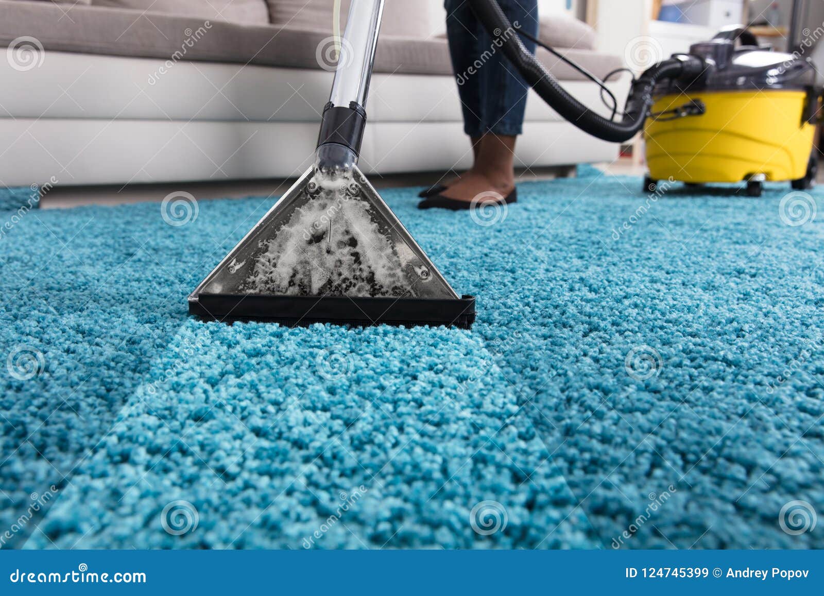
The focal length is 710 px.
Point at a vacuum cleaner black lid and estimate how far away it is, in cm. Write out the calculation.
Location: (748, 67)
Endpoints: (657, 90), (815, 70)
Apparent span = √((815 - 657)² + (90 - 70)²) = 159 px
Real span ≈ 31.6 cm
Distance from the camera = focal length · real span / apparent span = 710 · 31.6 / 159 = 141.1 cm
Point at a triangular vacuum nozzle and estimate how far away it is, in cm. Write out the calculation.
Location: (329, 266)
Endpoints: (223, 260), (473, 298)
Apparent span = √((473 - 223)² + (298 - 260)²) = 253 px
Real span ≈ 25.1 cm
Distance from the camera = focal length · real span / apparent span = 710 · 25.1 / 253 = 70.4 cm
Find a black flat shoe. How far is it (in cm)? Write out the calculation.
Location: (464, 204)
Endpoints: (418, 205), (517, 199)
Apparent span = √((517 - 418)² + (205 - 199)²) = 99 px
Real span ≈ 17.5 cm
Distance from the camera = focal length · real span / apparent span = 710 · 17.5 / 99 = 125.5 cm
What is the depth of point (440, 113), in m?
1.636
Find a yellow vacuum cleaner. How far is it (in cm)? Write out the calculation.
Location: (735, 118)
Endpoints: (646, 148), (819, 91)
Apparent span = √((819 - 646)² + (148 - 91)²) = 182 px
Real span ≈ 36.6 cm
Distance from the camera = focal length · real span / apparent span = 710 · 36.6 / 182 = 142.8 cm
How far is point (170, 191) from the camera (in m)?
1.452
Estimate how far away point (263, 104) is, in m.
1.431
